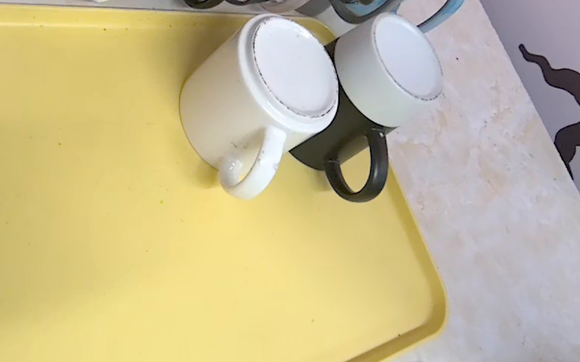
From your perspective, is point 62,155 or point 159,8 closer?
point 62,155

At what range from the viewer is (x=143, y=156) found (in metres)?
0.330

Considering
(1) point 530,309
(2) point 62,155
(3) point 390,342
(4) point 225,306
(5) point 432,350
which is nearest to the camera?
(2) point 62,155

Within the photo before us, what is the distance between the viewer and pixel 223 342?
1.085 ft

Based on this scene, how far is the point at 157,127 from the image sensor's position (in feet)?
1.133

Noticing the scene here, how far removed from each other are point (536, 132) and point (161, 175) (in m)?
0.527

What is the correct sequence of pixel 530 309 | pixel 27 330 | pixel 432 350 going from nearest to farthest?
pixel 27 330 → pixel 432 350 → pixel 530 309

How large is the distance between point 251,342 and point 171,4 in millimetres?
247

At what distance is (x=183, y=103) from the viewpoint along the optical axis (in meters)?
0.359

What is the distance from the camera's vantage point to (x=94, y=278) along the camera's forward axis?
0.284 metres

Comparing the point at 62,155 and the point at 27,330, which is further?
the point at 62,155

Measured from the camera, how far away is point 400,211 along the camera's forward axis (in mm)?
479

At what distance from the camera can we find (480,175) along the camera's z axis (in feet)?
1.954

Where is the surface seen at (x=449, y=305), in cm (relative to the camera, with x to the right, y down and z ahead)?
(12.3, 9.4, 49.1)

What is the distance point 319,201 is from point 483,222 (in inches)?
8.35

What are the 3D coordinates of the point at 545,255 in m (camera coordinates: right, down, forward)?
(0.245, 0.065, 0.617)

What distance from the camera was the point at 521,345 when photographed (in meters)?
0.537

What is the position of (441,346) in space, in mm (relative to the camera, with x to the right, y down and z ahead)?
(110, 119, 466)

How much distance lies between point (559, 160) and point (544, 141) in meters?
0.029

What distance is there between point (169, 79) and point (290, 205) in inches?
5.10

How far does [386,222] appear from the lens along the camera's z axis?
0.470 m

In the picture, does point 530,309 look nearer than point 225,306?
No

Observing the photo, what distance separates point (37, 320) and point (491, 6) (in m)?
0.769
